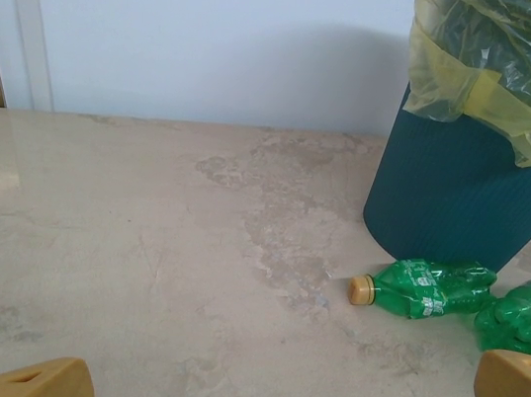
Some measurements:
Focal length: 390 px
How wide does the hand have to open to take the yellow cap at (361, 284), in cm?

2.6 cm

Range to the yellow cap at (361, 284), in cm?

39.4 cm

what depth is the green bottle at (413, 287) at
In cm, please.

39.8 cm

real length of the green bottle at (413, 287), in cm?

15.2 cm

